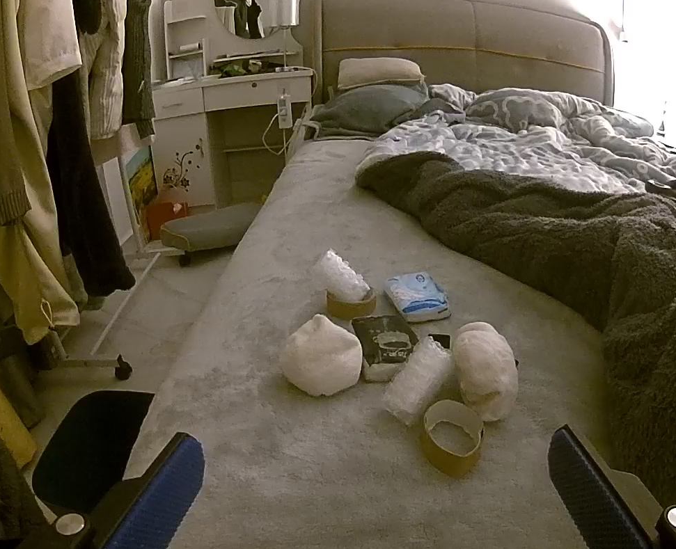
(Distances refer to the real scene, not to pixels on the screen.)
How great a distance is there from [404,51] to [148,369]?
164.4 cm

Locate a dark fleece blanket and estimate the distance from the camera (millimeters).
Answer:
(641, 270), 291 millimeters

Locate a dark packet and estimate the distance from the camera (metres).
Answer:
(386, 343), 0.368 metres

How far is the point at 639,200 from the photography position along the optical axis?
0.48m

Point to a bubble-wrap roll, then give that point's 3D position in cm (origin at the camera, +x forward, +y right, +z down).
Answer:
(417, 385), at (30.2, 5.8, 8.1)

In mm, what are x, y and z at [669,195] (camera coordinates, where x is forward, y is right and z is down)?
(811, 809, -216)

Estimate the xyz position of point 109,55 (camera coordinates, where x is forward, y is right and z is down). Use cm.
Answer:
(97.2, -65.7, -62.8)

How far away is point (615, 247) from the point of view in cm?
34.6

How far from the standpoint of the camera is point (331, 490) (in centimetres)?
25.7

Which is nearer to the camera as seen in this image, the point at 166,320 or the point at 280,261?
the point at 280,261

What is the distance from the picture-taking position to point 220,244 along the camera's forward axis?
5.321ft

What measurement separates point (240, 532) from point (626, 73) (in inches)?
100.62

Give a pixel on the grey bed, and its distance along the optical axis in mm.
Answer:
(250, 465), 277 mm

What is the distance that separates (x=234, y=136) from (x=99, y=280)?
1.27m

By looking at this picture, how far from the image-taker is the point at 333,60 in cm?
176.0

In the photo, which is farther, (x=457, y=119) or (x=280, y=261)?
(x=457, y=119)

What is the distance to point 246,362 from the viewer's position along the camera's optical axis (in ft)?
1.27

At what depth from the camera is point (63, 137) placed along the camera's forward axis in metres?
0.71

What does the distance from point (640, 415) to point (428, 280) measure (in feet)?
0.95

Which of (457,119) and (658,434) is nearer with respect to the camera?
(658,434)

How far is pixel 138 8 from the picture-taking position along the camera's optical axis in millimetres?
990

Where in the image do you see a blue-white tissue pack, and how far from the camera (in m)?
(417, 297), 0.440 m
